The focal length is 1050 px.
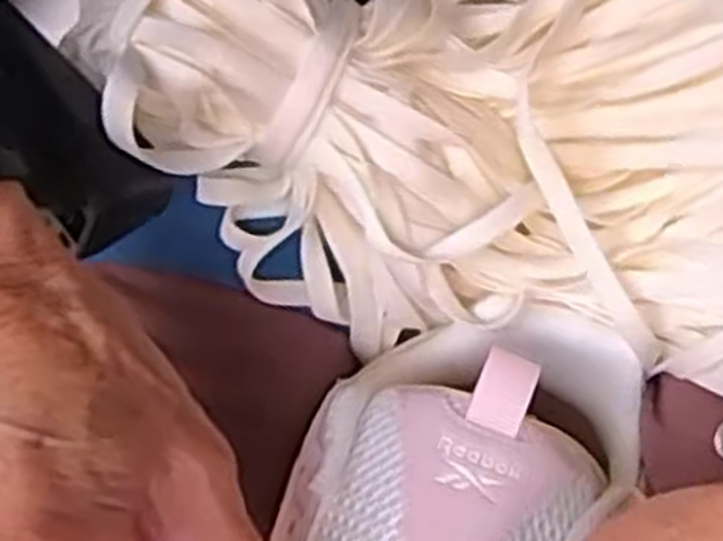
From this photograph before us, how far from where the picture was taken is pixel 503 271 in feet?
1.097

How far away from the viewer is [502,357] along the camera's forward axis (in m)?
0.301

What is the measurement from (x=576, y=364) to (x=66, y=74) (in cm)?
17.6

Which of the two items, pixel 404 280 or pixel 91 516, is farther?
pixel 404 280

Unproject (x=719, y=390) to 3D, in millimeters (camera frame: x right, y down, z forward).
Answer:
(110, 37, 312)

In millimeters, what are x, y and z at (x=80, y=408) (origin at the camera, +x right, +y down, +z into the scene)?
(-56, 28, 228)

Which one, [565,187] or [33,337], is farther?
[565,187]

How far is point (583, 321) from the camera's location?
1.118 feet

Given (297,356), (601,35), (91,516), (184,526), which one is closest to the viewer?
(91,516)

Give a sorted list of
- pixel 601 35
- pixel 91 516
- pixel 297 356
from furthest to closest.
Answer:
pixel 297 356 → pixel 601 35 → pixel 91 516

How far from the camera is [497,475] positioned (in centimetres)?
28.7

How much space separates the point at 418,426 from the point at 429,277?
2.08 inches

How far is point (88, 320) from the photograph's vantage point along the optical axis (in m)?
0.242

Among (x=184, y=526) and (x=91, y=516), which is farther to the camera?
(x=184, y=526)

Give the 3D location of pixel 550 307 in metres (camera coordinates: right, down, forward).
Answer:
(0.063, 0.012, 0.342)

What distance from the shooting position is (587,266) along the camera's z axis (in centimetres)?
32.0

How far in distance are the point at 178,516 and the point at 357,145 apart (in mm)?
119

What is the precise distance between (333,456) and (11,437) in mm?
93

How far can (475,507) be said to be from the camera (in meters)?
0.284

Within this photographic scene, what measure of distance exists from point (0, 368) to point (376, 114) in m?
0.129

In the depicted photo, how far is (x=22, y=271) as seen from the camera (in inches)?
9.59

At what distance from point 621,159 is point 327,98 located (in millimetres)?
96

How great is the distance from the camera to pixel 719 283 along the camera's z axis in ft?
0.997
